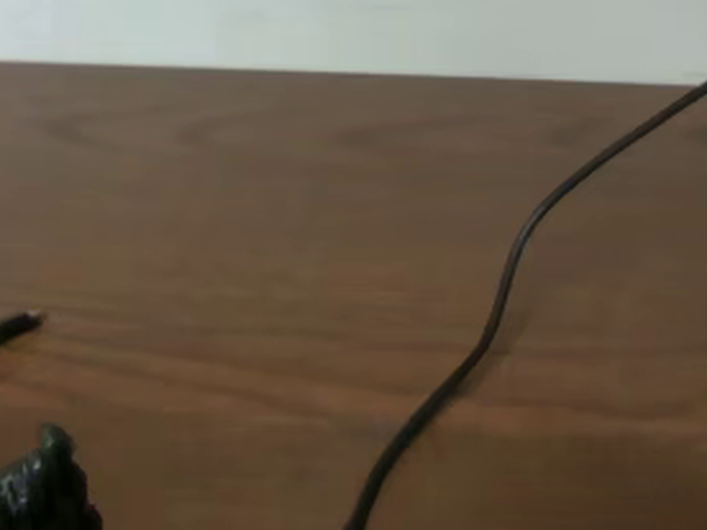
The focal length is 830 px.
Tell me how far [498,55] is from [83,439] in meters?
0.395

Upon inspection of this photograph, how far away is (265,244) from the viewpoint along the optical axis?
1.468ft

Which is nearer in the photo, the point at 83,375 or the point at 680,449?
the point at 680,449

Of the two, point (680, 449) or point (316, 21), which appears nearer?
point (680, 449)

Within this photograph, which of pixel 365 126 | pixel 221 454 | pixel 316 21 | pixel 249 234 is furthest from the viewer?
pixel 316 21

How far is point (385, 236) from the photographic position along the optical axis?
44.5 centimetres

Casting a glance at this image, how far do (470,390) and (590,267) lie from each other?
107 millimetres

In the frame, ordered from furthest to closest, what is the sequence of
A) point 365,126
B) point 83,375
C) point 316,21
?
point 316,21
point 365,126
point 83,375

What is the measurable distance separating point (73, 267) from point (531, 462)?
0.836ft

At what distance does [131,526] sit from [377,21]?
407 millimetres

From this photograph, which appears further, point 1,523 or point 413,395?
point 413,395

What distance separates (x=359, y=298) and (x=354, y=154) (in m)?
0.146

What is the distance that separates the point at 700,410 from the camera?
323 mm

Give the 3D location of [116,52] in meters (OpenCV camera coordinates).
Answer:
(-0.177, -0.163, 0.659)

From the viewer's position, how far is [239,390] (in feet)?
1.180

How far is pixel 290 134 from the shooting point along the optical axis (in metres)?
0.551

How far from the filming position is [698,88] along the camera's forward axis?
0.552 meters

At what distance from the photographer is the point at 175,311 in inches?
16.08

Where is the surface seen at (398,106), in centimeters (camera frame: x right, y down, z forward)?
(3.3, -11.1, 57.9)

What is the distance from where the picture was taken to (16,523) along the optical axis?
89 mm

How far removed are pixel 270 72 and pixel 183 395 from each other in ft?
1.124

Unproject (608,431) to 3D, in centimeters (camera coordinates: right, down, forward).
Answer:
(10.0, 6.5, 31.9)

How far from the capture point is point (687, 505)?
288 millimetres
